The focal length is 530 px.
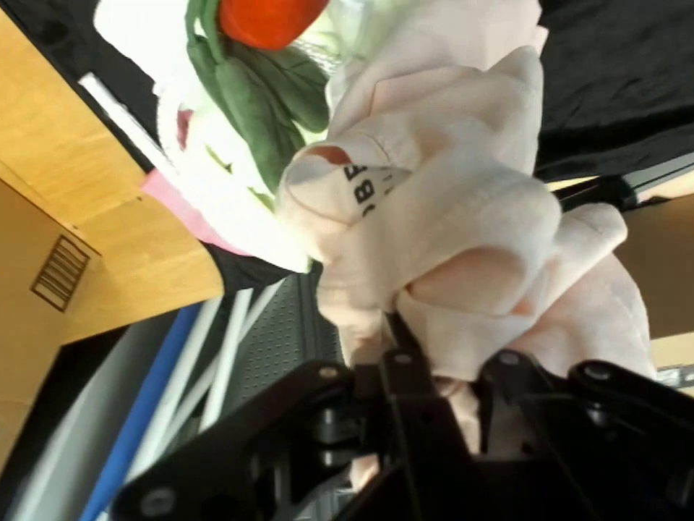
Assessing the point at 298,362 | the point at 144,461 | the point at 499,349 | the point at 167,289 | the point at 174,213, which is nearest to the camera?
the point at 499,349

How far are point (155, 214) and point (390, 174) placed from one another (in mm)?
413

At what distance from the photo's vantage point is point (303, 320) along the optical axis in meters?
1.169

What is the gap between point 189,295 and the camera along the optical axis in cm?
61.0

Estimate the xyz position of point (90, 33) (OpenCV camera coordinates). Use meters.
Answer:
(-0.193, -0.170, 0.394)

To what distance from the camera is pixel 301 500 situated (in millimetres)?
112

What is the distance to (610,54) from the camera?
1.309ft

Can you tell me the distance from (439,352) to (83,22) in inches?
15.26

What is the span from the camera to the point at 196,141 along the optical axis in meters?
0.395

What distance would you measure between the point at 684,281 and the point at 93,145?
0.832m

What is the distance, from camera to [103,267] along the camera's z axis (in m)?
0.578

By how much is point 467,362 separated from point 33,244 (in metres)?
0.492

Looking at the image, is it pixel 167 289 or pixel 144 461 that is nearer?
pixel 167 289

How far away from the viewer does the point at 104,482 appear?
118.0 cm

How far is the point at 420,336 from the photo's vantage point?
14.4 cm

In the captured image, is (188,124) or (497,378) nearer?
(497,378)

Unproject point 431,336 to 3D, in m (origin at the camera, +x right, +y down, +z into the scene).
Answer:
(0.022, 0.020, 0.141)

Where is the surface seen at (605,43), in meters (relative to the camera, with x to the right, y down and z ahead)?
(0.188, -0.158, 0.394)

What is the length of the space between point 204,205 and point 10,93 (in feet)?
0.600

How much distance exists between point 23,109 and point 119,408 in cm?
100.9

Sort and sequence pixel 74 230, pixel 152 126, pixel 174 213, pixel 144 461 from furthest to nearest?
pixel 144 461 > pixel 74 230 > pixel 174 213 > pixel 152 126

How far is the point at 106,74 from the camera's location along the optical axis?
0.415 metres

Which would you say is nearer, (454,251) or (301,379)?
(301,379)
